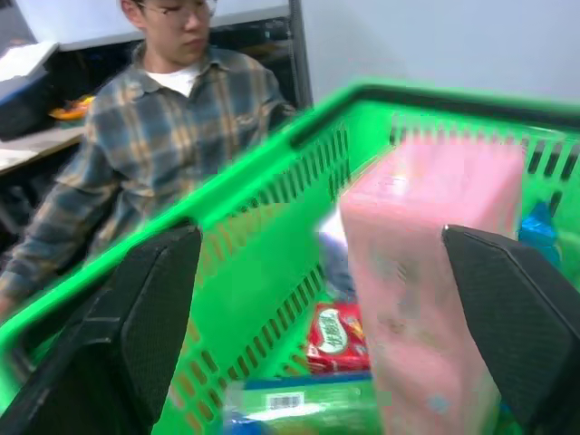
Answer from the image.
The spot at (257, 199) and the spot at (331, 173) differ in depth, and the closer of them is the spot at (257, 199).
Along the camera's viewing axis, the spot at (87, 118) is 764 mm out.
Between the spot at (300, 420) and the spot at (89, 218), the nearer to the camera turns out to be the spot at (300, 420).
